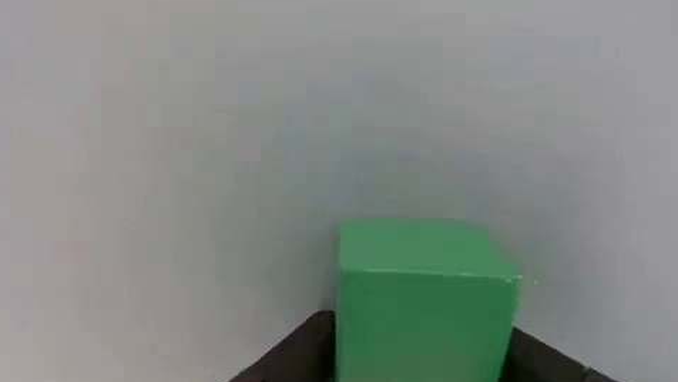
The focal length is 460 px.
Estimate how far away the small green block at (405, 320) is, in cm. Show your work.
Physical size ≈ 3.0 cm
Edges: (338, 318), (512, 324)
Size in the image = sqrt((512 - 338)^2 + (324 - 318)^2) = 174 px
Distance = focal length * physical size / size in the image = 460 * 3.0 / 174 = 7.9 cm
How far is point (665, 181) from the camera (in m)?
0.101
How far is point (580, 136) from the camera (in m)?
0.097
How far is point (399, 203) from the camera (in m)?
0.099
